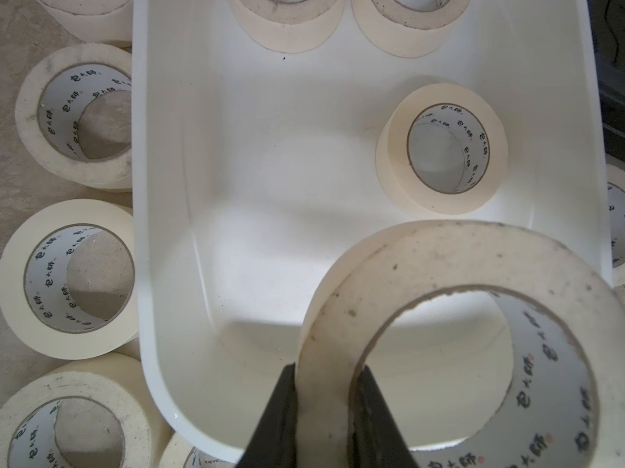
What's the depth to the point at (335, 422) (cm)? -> 7.9
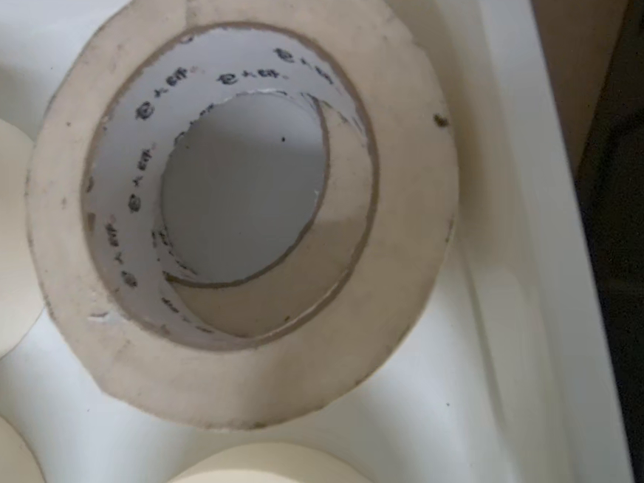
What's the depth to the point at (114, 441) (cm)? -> 19.9
